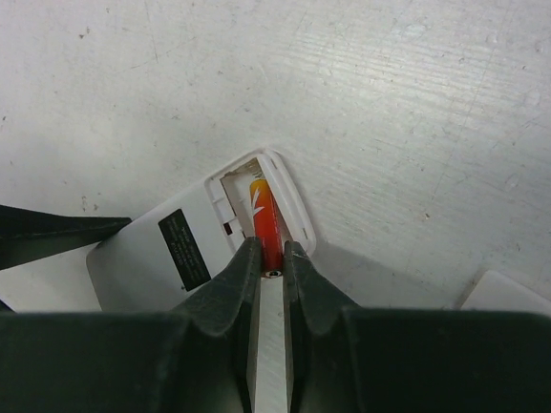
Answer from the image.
Q1. At what distance from the camera does pixel <477, 224> appear?
A1. 13.7 centimetres

Q2. At what distance from the camera does pixel <328, 150> appear?
A2. 15.9 centimetres

Q3. At what distance from the camera does pixel <545, 201> appear?
A3. 12.6 centimetres

Q4. At what distance from the camera does pixel <40, 17> appear?
A4. 23.3 centimetres

Q5. At what distance from the camera does pixel <315, 170> appear?
A5. 16.3 centimetres

Q6. At what distance from the camera does pixel <133, 162> appear?
A6. 21.2 centimetres

